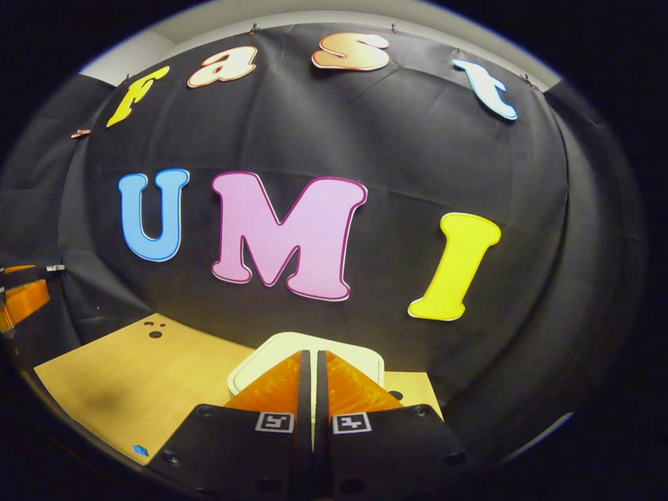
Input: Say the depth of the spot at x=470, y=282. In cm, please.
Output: It's roughly 45.4 centimetres from the lens.
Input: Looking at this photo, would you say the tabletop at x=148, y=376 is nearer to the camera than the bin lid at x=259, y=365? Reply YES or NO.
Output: NO
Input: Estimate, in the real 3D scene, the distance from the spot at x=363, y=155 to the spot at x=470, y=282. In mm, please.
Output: It's about 400 millimetres.
